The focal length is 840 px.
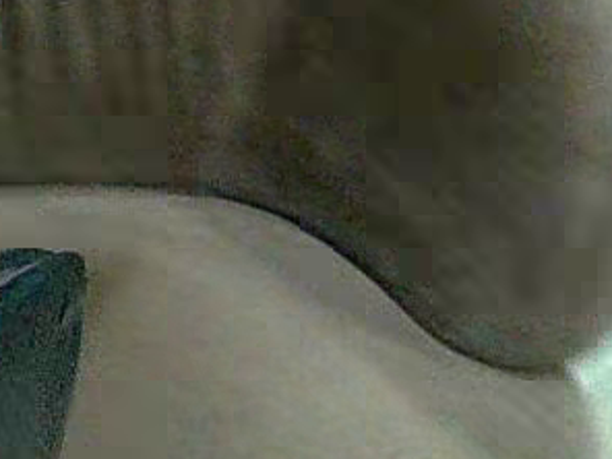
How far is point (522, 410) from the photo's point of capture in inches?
22.26

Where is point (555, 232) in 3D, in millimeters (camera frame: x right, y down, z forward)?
(147, 2, 498)

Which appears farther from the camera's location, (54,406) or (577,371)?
(577,371)

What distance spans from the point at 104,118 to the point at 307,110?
150 millimetres

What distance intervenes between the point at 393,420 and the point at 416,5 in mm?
259

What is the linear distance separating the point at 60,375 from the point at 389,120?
47.5 centimetres

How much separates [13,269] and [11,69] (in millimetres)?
543

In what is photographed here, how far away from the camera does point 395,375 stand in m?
0.55

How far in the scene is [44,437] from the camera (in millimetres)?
87

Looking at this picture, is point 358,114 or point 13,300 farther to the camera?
point 358,114

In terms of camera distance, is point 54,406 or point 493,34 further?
point 493,34

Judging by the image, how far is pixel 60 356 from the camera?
94 mm

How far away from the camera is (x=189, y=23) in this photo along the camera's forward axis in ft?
1.94

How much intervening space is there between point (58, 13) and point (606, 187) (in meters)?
0.38

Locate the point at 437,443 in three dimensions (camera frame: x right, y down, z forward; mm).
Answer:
(80, 130, 518)

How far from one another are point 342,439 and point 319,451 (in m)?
0.02

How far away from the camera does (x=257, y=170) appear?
643 mm

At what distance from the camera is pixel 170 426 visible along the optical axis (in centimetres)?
47.1

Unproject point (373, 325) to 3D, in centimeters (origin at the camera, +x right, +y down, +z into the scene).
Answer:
(4.6, 6.6, 58.5)

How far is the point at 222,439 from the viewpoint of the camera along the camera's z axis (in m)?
0.47

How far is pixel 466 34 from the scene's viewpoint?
0.51 metres
